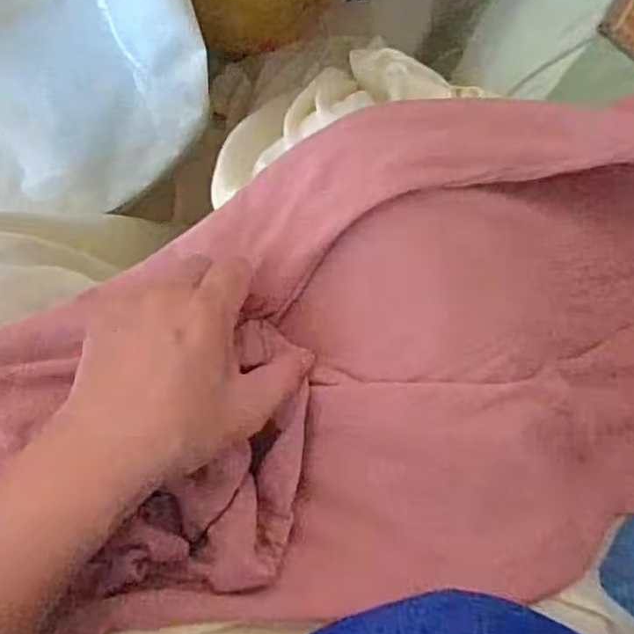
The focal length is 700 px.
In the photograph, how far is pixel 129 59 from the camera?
63.0 centimetres

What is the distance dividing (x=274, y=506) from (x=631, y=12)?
450mm

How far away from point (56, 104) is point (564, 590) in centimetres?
56.1

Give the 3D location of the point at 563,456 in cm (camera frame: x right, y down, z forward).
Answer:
(13.3, 7.5, 41.0)

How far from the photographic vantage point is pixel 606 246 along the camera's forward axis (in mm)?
479

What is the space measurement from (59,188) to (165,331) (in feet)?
1.39

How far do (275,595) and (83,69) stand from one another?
50.5cm

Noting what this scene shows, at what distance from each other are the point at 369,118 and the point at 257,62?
0.53 meters

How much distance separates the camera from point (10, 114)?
1.993 ft

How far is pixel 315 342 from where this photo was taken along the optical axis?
37.3 cm

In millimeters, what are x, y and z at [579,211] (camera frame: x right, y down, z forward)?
(170, -71, 468)

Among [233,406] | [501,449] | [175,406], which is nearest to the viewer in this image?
[175,406]

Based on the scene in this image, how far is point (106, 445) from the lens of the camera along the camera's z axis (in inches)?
12.04

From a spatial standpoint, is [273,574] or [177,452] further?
[273,574]

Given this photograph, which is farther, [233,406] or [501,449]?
[501,449]

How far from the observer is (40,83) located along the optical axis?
615 mm

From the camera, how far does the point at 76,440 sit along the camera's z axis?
30.9cm

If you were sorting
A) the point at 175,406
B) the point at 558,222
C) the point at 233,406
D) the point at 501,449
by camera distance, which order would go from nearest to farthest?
the point at 175,406
the point at 233,406
the point at 501,449
the point at 558,222

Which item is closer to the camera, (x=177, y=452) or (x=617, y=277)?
(x=177, y=452)

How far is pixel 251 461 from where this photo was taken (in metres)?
0.36

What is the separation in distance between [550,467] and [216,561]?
18.4 centimetres

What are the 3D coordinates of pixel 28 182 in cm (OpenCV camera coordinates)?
(-27.9, -12.9, 63.7)

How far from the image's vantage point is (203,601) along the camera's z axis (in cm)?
35.4
